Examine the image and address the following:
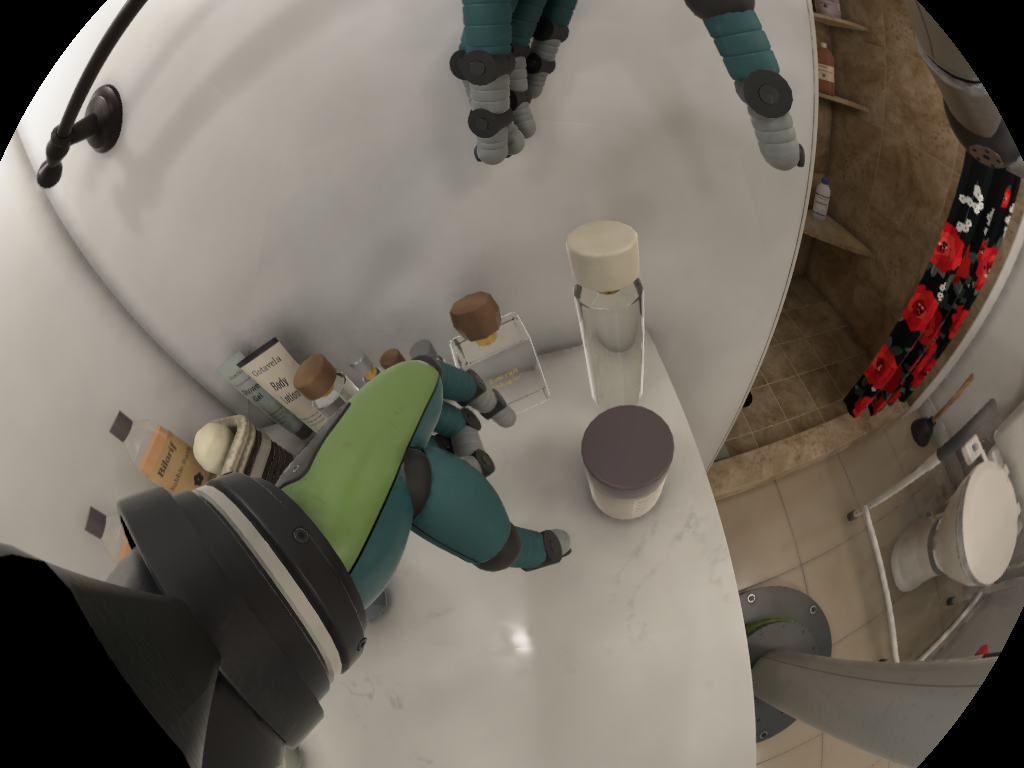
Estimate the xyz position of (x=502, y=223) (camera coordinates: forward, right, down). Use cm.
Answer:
(23.2, -0.7, -12.0)

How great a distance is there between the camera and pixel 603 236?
0.173 meters

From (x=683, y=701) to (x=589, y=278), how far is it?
0.920 ft

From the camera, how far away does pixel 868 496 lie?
2.245 ft

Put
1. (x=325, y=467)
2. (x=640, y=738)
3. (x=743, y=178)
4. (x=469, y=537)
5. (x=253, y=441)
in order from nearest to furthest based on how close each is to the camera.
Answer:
(x=325, y=467)
(x=469, y=537)
(x=640, y=738)
(x=743, y=178)
(x=253, y=441)

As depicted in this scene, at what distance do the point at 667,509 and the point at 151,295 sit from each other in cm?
56.1

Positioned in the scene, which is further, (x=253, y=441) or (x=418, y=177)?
(x=253, y=441)

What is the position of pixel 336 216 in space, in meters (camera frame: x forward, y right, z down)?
(0.210, -0.134, -0.128)

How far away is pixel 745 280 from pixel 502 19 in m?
0.320

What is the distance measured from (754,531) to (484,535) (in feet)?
3.822

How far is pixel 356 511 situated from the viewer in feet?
0.229

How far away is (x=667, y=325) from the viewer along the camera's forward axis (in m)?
0.323

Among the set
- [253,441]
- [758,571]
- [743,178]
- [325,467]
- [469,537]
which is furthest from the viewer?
[758,571]

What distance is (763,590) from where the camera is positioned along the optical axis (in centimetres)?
67.3

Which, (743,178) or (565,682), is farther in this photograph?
(743,178)

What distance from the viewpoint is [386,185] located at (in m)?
0.198

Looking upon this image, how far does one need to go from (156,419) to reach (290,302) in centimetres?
27.3

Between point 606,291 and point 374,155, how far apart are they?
0.180m

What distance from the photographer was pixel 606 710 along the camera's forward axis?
0.141 meters

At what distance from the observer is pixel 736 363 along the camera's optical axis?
37.8 cm

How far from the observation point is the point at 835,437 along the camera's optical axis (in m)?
0.798

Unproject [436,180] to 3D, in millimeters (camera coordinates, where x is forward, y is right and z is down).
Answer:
(201, -53, -142)

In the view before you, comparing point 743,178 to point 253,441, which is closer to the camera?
point 743,178
